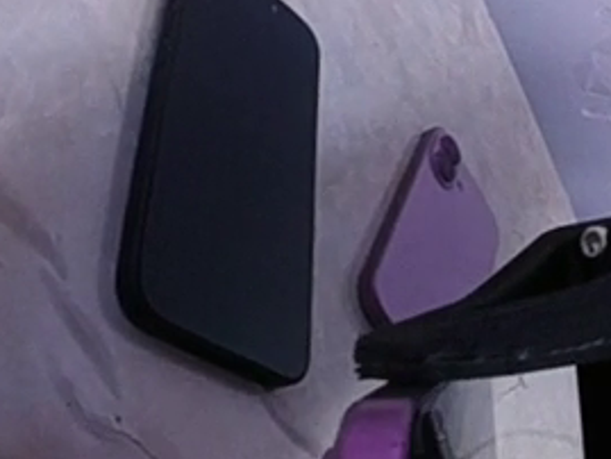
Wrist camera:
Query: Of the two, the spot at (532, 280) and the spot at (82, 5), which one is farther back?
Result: The spot at (82, 5).
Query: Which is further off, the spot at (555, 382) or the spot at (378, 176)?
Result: The spot at (555, 382).
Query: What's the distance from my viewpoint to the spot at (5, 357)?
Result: 16.5 cm.
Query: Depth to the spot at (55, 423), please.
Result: 17.0 cm.
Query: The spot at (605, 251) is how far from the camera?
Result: 13.7 cm.
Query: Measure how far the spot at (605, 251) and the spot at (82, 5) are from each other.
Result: 16.1 cm.
